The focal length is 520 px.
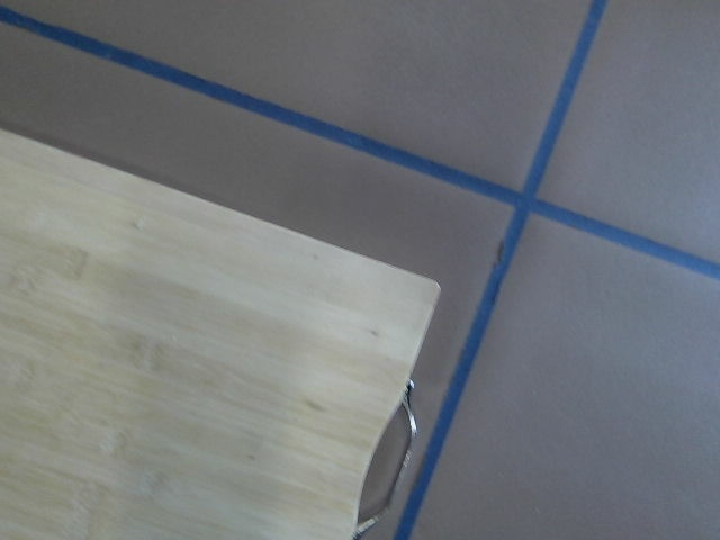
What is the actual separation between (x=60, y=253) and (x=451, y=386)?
259 mm

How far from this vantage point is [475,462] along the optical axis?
34.6 cm

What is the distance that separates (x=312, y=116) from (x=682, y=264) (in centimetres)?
27.0

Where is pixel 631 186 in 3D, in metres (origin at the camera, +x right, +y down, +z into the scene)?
(0.186, -0.057, 0.354)

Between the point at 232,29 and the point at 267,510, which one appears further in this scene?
the point at 232,29

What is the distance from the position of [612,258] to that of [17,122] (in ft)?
1.312

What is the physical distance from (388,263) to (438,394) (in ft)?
0.303

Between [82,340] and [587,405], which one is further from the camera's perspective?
[587,405]

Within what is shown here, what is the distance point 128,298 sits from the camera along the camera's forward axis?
31.5cm

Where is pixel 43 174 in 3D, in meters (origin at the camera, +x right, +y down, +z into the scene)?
(-0.192, -0.057, 0.317)

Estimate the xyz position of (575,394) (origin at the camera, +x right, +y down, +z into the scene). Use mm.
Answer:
(146, 84, 350)

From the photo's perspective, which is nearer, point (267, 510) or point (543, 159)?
point (267, 510)

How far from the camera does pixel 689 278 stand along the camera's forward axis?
1.165 feet

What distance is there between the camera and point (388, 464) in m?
0.341

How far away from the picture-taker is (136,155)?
336mm

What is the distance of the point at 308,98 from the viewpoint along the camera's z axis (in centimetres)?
34.3

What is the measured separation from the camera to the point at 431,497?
34.5 cm

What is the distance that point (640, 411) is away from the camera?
35.3 cm

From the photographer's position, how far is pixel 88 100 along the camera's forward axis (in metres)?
0.335

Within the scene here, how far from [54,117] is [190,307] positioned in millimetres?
153

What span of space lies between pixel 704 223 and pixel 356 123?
24.8 centimetres
